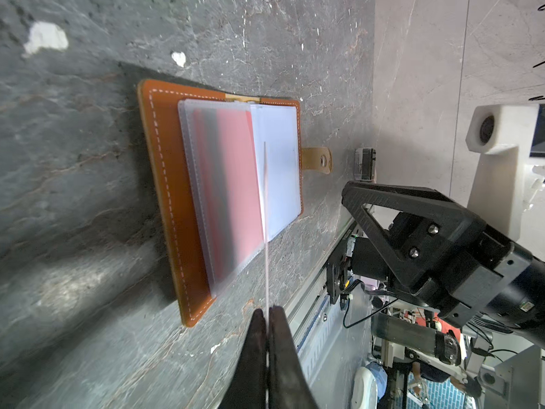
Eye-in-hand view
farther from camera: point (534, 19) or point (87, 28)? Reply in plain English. Measured from the camera, the farther of point (534, 19) and point (87, 28) is point (534, 19).
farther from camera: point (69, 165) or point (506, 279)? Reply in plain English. Measured from the camera, the farther of point (69, 165) and point (506, 279) is point (506, 279).
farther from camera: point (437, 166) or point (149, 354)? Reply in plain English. Measured from the camera, the farther of point (437, 166) and point (149, 354) is point (437, 166).
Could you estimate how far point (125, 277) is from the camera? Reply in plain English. The range from the camera to point (125, 277) is 10.0 centimetres.
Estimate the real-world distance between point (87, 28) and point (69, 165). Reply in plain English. Taking depth into account, point (87, 28) and point (69, 165) are 4.7 centimetres apart.
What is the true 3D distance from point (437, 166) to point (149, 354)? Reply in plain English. Measured point to point, point (437, 166) and point (149, 354) are 68.2 centimetres apart.
